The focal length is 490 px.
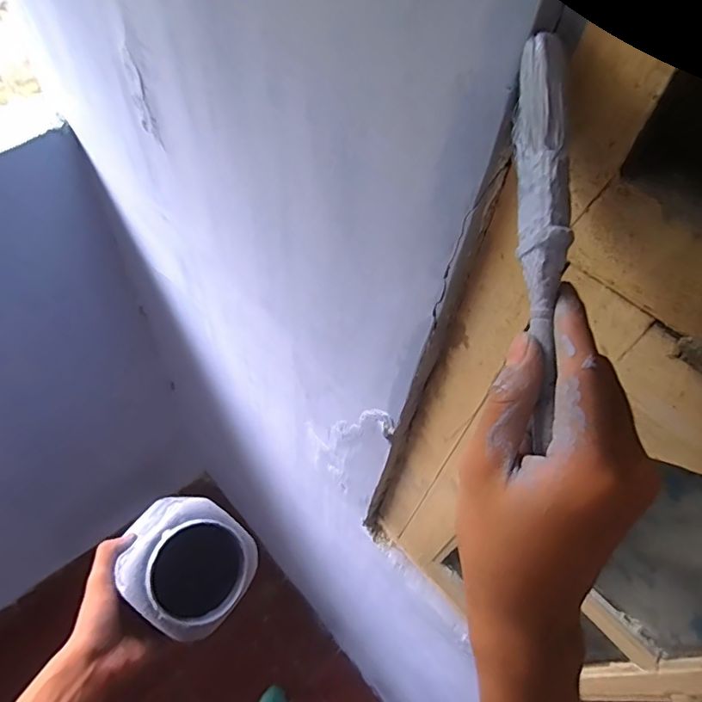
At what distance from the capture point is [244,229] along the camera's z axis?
55.3 cm

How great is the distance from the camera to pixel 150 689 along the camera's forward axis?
68.20 inches

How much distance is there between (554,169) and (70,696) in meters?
0.527

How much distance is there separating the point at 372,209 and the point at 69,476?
1974 millimetres

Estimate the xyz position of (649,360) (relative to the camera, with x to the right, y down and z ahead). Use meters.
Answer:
(0.165, 0.005, 0.273)

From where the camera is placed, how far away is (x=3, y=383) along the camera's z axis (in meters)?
1.525

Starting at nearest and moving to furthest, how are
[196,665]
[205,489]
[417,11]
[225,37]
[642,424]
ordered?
[417,11] → [642,424] → [225,37] → [196,665] → [205,489]

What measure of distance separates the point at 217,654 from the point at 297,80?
2.037 meters

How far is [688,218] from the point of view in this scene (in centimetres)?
22.2

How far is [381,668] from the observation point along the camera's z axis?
5.878 ft

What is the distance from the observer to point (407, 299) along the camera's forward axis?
1.242ft

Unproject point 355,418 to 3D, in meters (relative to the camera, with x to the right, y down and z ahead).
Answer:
(0.006, 0.080, 0.586)

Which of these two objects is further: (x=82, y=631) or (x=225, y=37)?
(x=82, y=631)

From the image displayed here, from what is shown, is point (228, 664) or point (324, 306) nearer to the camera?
point (324, 306)

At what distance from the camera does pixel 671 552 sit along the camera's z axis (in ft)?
1.694

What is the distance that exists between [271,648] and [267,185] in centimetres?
191.0

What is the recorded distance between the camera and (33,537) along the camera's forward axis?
1901 mm

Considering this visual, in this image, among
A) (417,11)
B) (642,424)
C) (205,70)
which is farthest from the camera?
(205,70)

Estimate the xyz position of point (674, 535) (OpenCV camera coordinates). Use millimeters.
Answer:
(322, 184, 493)

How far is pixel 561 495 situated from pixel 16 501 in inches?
84.86

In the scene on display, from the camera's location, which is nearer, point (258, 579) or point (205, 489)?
point (258, 579)

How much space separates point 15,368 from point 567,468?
1.725 metres

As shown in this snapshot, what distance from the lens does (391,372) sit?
45.4cm
